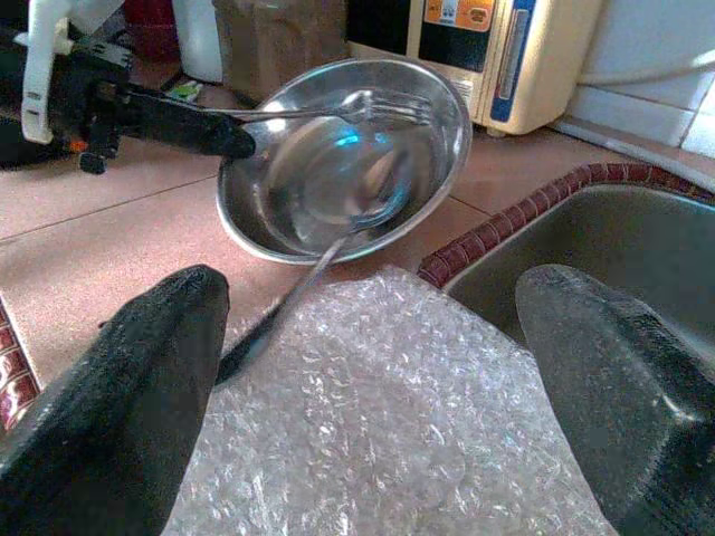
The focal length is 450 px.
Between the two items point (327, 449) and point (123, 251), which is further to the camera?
point (123, 251)

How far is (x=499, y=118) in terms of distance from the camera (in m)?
0.410

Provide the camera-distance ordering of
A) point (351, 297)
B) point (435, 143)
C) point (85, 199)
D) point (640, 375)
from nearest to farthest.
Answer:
point (640, 375) < point (351, 297) < point (435, 143) < point (85, 199)

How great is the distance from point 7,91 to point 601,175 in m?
0.448

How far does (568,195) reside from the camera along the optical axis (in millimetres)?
396

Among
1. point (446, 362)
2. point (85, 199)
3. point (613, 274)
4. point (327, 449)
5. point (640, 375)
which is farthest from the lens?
point (613, 274)

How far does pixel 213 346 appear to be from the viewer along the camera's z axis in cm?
9.0

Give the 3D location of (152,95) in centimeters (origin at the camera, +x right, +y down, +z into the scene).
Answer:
(-12.4, -10.0, 26.9)

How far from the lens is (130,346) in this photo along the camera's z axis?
0.066 meters

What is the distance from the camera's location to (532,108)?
40.1 centimetres

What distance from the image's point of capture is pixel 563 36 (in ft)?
1.231

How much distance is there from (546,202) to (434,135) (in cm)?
14.9

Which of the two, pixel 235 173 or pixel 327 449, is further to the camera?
pixel 235 173

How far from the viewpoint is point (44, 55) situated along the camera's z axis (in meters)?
0.227

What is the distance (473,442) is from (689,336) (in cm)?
38.7

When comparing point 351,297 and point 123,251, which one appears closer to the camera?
point 351,297

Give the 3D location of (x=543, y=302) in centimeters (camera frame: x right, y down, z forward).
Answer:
(3.7, 0.8, 8.8)

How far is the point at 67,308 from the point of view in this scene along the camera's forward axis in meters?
0.247

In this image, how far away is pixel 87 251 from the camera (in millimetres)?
289

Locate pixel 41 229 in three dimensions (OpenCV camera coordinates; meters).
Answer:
(-0.219, -0.022, 0.309)

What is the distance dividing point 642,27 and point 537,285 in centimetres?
48.9

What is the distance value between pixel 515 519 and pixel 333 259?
0.145m

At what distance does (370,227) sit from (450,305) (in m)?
0.068
